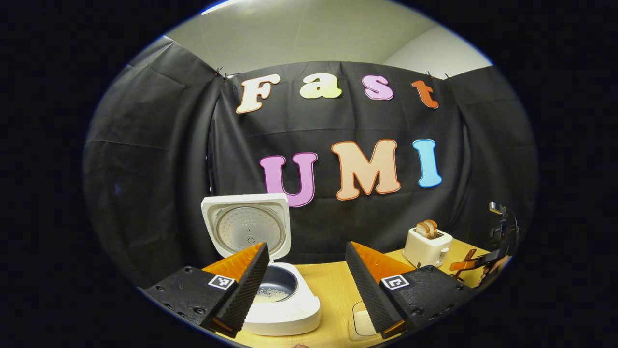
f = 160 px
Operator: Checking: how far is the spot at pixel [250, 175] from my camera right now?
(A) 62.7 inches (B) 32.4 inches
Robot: B
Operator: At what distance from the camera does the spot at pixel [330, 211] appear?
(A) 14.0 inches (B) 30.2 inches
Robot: B
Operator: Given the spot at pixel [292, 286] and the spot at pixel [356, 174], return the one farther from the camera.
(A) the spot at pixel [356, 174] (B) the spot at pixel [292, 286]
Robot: A
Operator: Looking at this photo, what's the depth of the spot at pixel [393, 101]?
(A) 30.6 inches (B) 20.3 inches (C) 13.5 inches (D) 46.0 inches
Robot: A
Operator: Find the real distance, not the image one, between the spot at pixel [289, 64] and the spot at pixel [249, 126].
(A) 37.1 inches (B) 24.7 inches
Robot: B
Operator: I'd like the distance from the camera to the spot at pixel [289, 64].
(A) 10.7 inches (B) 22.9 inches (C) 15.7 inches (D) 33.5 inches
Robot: D
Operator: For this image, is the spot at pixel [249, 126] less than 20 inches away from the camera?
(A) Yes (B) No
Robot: B
